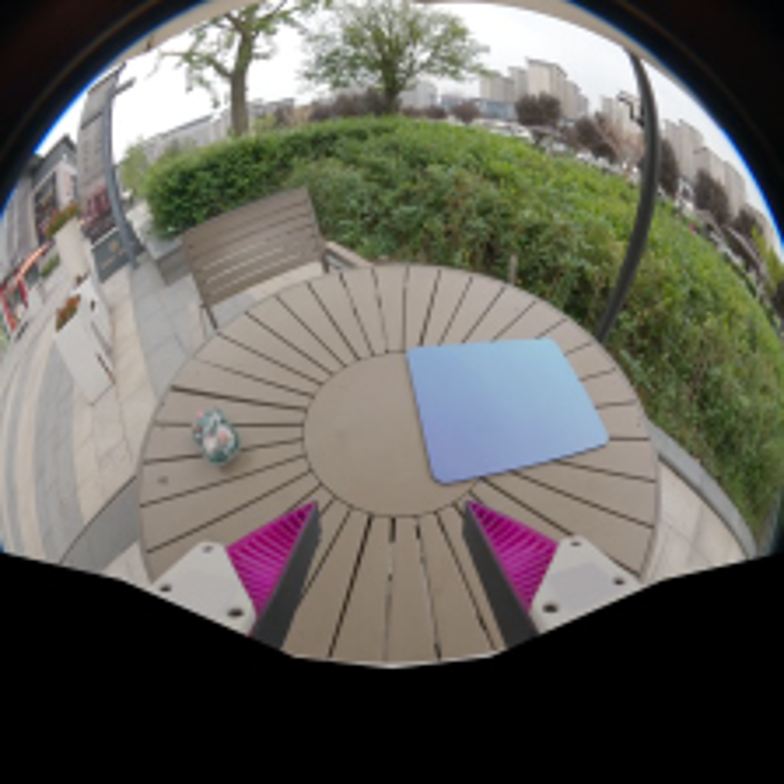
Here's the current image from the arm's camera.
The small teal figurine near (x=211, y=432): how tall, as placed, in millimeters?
27 millimetres.
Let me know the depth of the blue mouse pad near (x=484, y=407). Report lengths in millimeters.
398 millimetres.
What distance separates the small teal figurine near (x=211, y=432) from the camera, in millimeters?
354 millimetres.
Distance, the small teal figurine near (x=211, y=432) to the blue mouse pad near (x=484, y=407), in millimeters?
368 millimetres.
